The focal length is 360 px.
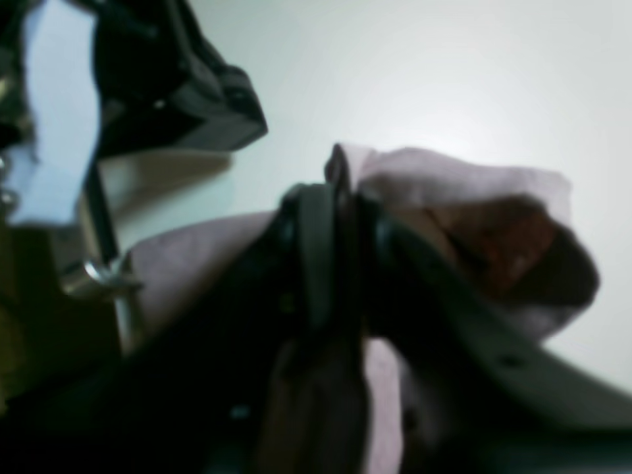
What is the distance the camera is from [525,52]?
241 mm

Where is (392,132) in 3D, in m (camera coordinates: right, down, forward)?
(0.047, -0.064, 0.220)

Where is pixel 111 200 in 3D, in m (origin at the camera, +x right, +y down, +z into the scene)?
(-0.105, -0.019, 0.195)

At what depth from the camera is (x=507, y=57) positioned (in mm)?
238

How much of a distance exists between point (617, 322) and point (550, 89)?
166 mm

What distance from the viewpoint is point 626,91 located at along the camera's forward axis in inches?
9.79

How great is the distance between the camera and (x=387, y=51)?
22.6 centimetres

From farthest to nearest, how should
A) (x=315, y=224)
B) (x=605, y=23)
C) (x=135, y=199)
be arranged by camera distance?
(x=605, y=23) → (x=135, y=199) → (x=315, y=224)

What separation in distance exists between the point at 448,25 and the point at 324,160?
5.13 inches

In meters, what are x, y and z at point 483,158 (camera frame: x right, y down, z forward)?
(0.109, -0.051, 0.226)

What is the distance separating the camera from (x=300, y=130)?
0.696 ft

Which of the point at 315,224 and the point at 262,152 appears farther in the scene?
the point at 262,152

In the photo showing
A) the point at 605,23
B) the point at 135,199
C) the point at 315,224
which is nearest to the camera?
the point at 315,224

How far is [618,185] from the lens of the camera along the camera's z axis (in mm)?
238

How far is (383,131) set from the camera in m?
0.219

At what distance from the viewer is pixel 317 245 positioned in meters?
0.093

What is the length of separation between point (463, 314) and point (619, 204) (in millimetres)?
255

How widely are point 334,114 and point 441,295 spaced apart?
168 millimetres

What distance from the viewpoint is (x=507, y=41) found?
0.239 m

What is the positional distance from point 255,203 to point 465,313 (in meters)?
0.155

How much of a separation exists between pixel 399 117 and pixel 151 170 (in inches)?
5.78

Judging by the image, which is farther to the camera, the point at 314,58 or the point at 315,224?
the point at 314,58

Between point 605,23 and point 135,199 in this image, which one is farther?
point 605,23
